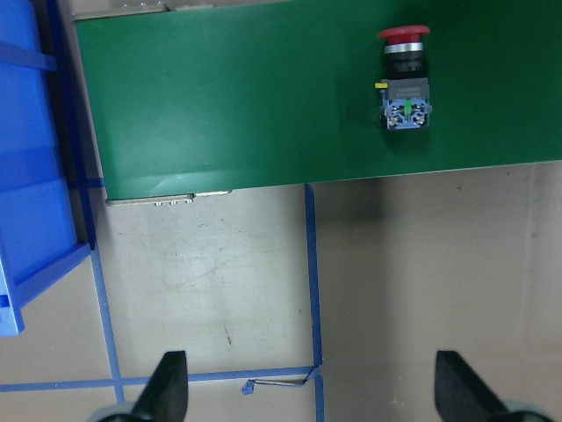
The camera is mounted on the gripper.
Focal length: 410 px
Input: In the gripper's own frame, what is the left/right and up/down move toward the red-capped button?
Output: Right 82 millimeters, then up 180 millimeters.
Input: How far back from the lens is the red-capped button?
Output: About 326 millimeters.
